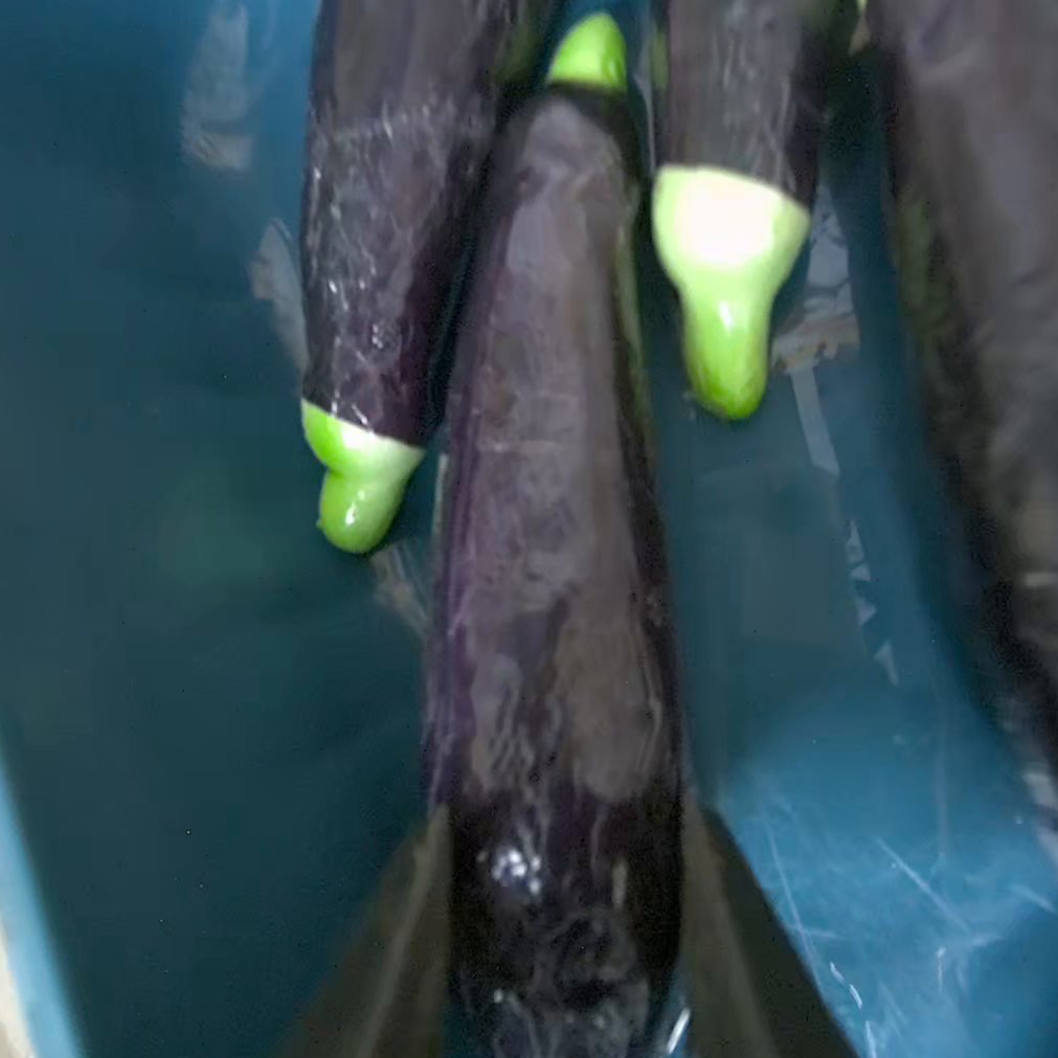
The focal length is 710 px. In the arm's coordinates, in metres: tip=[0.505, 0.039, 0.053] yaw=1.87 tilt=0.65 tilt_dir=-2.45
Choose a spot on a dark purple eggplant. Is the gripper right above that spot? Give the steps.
Dark purple eggplant: at (550, 762)
Where the gripper would land: (560, 859)
Gap right in the image ≈ 0.004 m
Gap up in the image ≈ 0.017 m
Image right, in the arm's axes = (cos(yaw), sin(yaw)) = (cos(1.87), sin(1.87)) = (-0.295, 0.956)
Image up, in the arm's axes = (-sin(yaw), cos(yaw)) = (-0.956, -0.295)
Move = gap right × image right + gap up × image up = 0.004 × (-0.295, 0.956) + 0.017 × (-0.956, -0.295) = (-0.017, -0.001) m
New position = tip + move = (0.505, 0.039) + (-0.017, -0.001) = (0.488, 0.038) m
Length of the move = √((-0.017)² + (-0.001)²) = 0.017 m
Lined up (within 0.02 m)? 0.017 < 0.02, so yes
